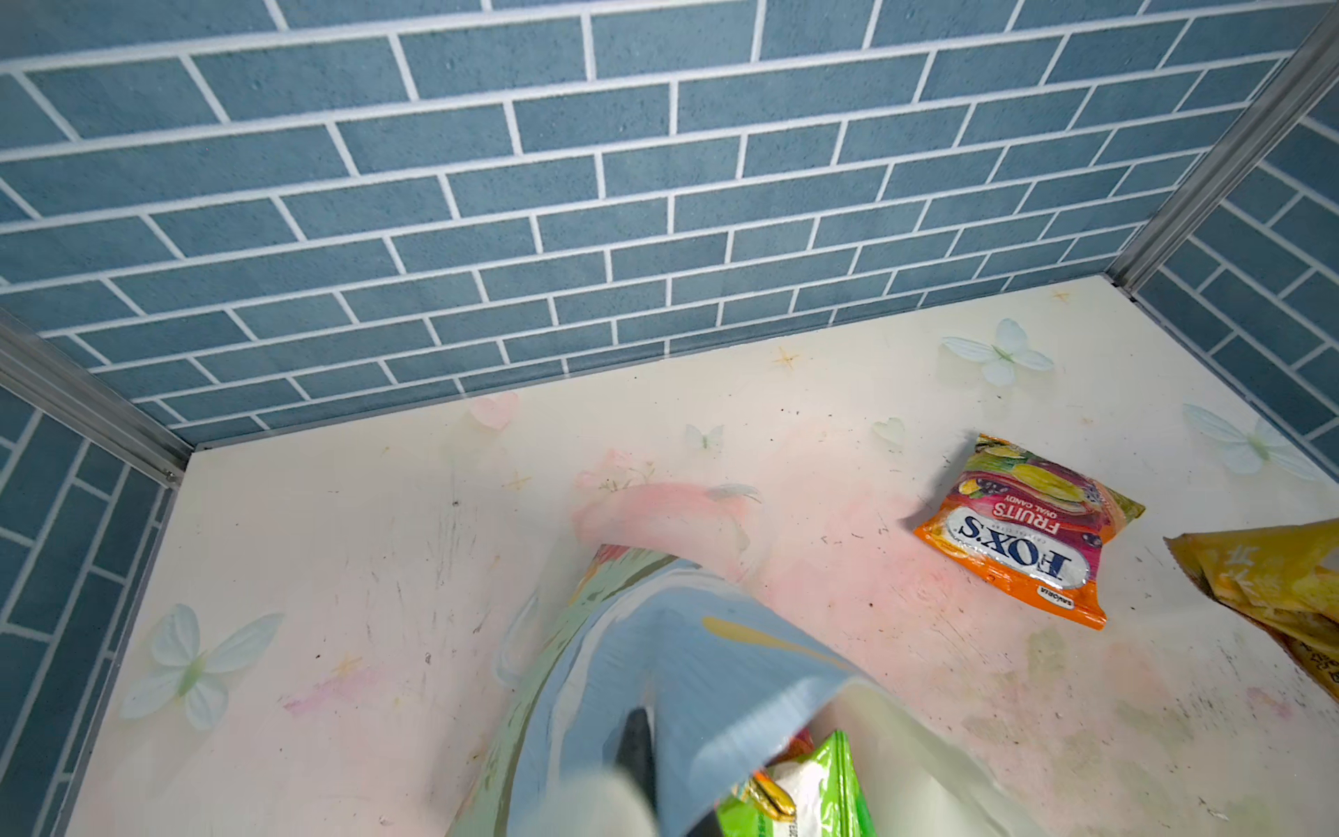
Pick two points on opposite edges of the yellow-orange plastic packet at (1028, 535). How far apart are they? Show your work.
Real size ~ 12.1 cm
Edges: (1004, 590), (1060, 466)
Size in pixels = sqrt((1060 - 1004)**2 + (590 - 466)**2) = 136 px
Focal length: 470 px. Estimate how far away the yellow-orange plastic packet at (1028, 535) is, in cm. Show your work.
Depth = focal length * real size / size in pixels = 470 * 12.1 / 136 = 41.8 cm
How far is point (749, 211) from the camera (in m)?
0.455
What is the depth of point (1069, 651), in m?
0.380
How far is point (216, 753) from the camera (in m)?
0.353
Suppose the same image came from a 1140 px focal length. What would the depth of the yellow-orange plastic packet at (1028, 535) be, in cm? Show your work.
Depth = focal length * real size / size in pixels = 1140 * 12.1 / 136 = 101.4 cm
